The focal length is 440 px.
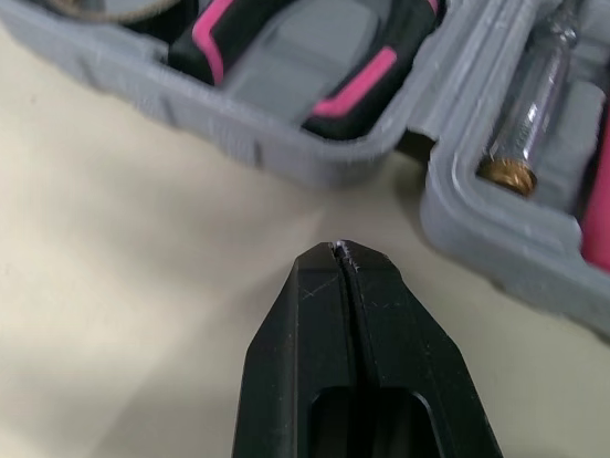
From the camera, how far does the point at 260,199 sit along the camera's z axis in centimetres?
10.7

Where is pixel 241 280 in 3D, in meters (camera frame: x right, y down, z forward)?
(-0.014, 0.012, 0.098)

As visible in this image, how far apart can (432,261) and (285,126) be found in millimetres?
46

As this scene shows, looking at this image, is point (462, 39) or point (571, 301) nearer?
point (571, 301)

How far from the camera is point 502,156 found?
10.3 cm

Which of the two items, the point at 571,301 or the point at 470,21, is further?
the point at 470,21

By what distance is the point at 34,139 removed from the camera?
110 mm

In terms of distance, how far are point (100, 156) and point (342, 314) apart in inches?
3.03

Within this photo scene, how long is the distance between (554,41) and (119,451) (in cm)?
14.9

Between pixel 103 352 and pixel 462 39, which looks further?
pixel 462 39

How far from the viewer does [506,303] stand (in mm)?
101

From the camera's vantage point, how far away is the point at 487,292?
3.99 inches

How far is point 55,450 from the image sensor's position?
0.279 ft

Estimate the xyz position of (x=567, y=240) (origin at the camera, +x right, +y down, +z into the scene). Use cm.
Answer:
(5.2, 0.2, 8.7)

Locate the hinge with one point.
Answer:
(343, 249)

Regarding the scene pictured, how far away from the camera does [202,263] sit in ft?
0.327

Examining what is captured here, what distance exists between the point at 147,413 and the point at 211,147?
0.064 metres

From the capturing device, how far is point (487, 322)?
98 mm
